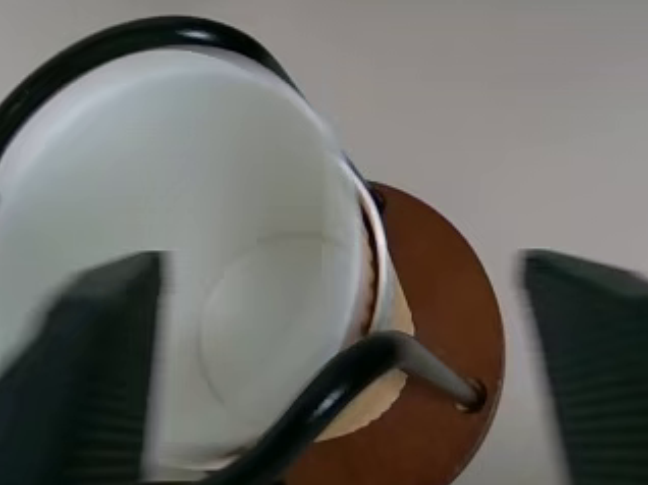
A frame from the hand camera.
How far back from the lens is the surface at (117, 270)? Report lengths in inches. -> Around 3.8 inches.
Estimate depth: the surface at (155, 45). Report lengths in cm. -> Around 15.0 centimeters.
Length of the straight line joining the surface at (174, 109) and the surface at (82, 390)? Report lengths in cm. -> Around 8.8 centimeters.
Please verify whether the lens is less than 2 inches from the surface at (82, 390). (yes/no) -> No.
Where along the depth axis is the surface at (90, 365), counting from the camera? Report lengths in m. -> Around 0.073 meters.
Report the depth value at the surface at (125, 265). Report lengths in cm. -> Around 10.0 centimeters.
